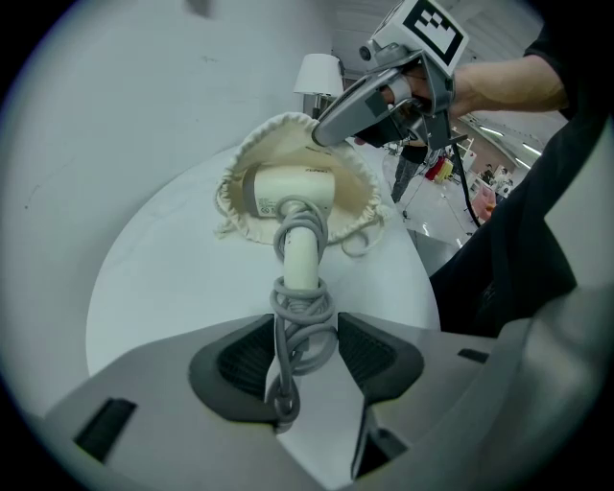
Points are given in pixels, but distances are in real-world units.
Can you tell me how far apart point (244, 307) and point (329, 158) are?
201 millimetres

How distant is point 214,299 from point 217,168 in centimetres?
35.0

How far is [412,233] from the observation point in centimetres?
134.7

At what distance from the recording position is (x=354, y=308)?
0.140 metres

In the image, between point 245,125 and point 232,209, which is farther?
point 245,125

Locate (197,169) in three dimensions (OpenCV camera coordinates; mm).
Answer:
(-303, -212, 317)

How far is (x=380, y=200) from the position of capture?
5.94 inches

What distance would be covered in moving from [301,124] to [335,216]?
0.130m

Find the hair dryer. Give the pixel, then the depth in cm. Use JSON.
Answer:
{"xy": [293, 198], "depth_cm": 16.0}

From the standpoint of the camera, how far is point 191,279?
143 mm

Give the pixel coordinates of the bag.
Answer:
[357,192]

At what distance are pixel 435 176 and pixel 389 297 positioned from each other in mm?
4291

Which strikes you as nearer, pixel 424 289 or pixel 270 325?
pixel 270 325

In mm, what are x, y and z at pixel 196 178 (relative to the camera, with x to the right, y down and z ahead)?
(-268, -162, 282)

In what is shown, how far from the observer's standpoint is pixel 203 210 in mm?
216

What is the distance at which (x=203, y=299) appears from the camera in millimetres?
132

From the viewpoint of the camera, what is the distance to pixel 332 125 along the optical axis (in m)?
0.120

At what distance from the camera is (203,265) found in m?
0.156

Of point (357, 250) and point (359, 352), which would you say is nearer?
point (359, 352)
